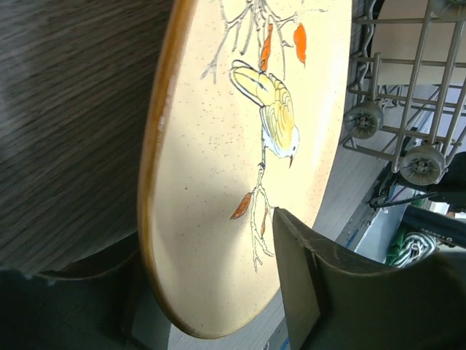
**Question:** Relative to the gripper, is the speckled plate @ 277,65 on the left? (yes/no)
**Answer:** no

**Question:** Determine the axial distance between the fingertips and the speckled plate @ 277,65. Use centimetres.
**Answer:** 5.1 centimetres.

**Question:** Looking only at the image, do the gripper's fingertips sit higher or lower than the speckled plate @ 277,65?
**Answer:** Lower.

